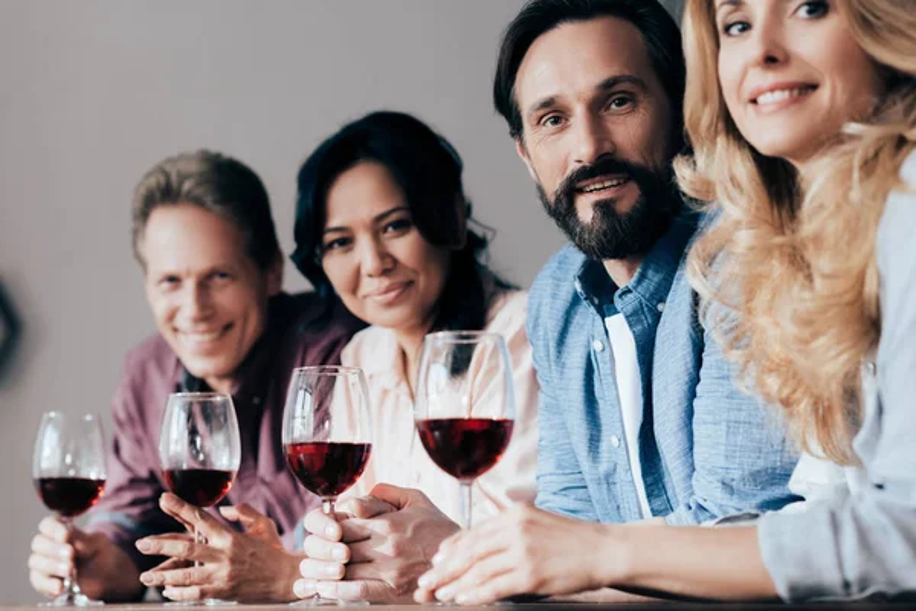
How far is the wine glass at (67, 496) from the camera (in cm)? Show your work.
Edge pixels: (69, 415), (69, 606)
Actual size ~ 30.1 cm
Apparent size = 606 - 415 = 191 px
Focal length ~ 1110 px
Depth = focal length * actual size / apparent size = 1110 * 30.1 / 191 = 174.9 cm
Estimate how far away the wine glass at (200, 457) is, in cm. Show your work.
Edge pixels: (200, 392), (200, 510)
Actual size ~ 16.6 cm
Apparent size = 510 - 392 = 118 px
Depth = focal length * actual size / apparent size = 1110 * 16.6 / 118 = 156.2 cm
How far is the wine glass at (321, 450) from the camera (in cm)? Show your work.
Edge pixels: (330, 366), (330, 516)
Actual size ~ 18.7 cm
Apparent size = 516 - 366 = 150 px
Depth = focal length * actual size / apparent size = 1110 * 18.7 / 150 = 138.4 cm
